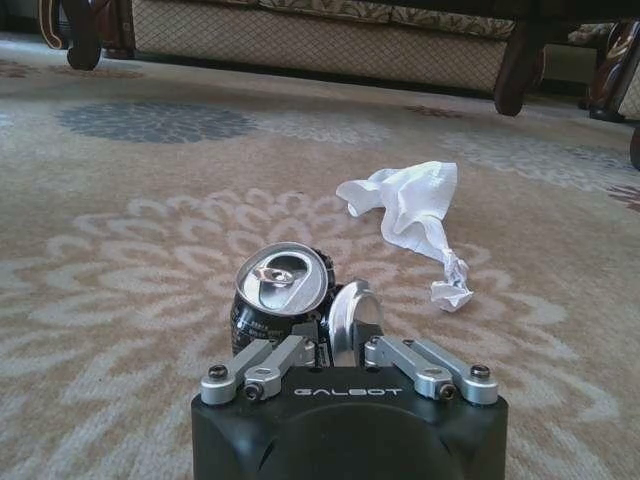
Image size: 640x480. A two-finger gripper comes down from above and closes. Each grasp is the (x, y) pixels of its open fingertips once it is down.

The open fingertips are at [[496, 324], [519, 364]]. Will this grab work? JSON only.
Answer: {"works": false, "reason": "misses"}

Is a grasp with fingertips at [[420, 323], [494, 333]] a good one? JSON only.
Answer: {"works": false, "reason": "misses"}

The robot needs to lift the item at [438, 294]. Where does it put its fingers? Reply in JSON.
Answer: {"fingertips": [[409, 298], [489, 308]]}

